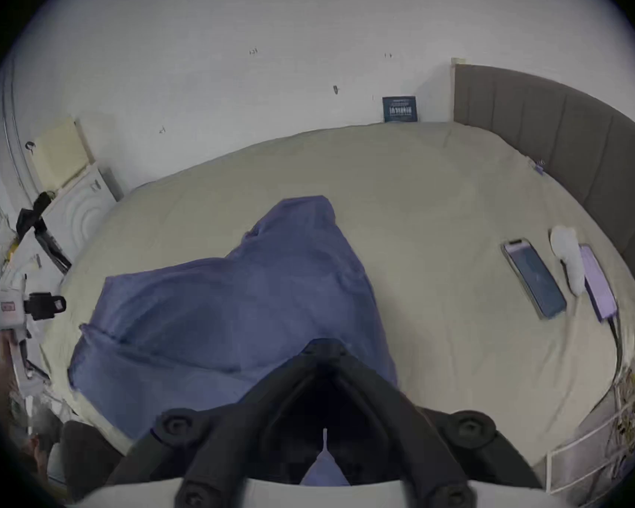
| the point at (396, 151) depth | 537 mm. |
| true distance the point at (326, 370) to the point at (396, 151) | 615 mm. |
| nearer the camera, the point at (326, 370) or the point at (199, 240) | The point at (326, 370). |
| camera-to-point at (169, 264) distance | 376 mm. |
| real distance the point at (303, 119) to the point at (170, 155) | 815 mm. |
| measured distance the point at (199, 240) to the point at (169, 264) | 83 mm. |
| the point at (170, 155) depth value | 970 mm. |
